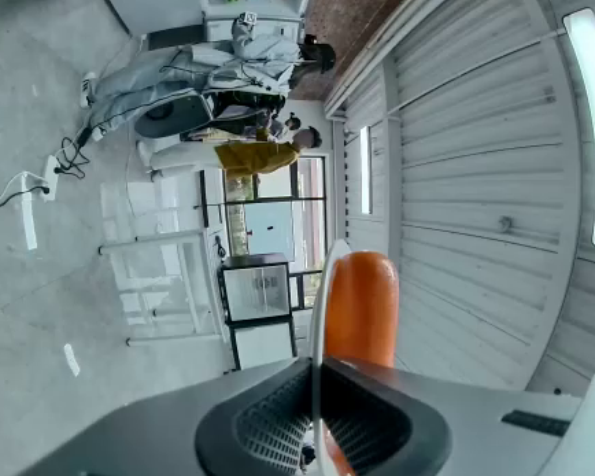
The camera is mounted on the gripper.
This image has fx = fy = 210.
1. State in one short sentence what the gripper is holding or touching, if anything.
The gripper seems to be holding a smooth, rounded orange object and a thin white edge beside it.
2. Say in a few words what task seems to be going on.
Handling an orange object with a gripper
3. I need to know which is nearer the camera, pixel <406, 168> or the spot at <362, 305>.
spot at <362, 305>
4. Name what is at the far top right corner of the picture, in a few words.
A bright ceiling light
